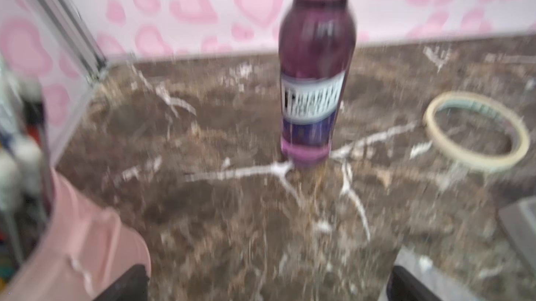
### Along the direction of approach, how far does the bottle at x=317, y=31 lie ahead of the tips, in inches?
3.9 in.

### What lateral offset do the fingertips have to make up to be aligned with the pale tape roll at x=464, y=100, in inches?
9.1 in to the right.

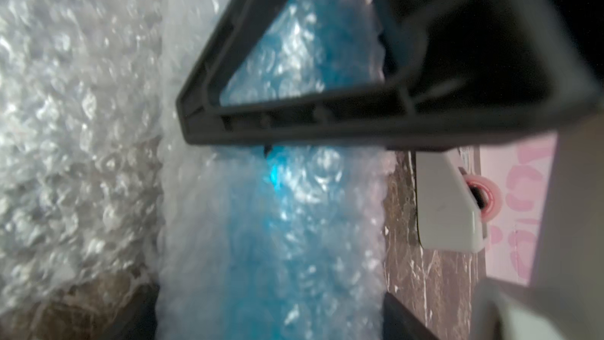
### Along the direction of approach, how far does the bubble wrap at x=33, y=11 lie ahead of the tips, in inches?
1.1 in.

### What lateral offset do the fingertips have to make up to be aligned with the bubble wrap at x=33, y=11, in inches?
2.9 in to the left.

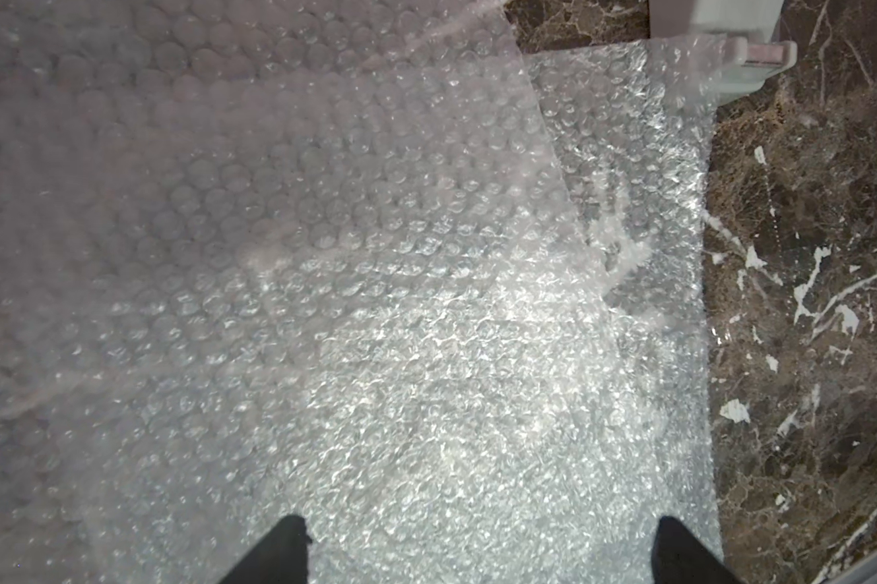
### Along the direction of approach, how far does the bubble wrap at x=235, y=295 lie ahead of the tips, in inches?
3.8 in.

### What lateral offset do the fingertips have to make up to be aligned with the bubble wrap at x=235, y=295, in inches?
3.8 in to the left.

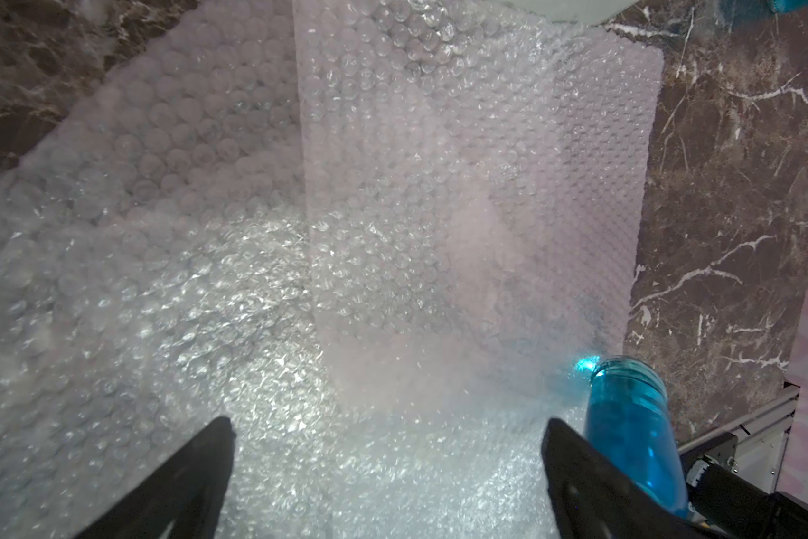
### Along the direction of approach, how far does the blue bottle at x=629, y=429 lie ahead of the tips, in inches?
3.5 in.

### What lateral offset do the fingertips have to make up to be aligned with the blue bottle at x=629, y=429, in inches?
6.9 in to the right.

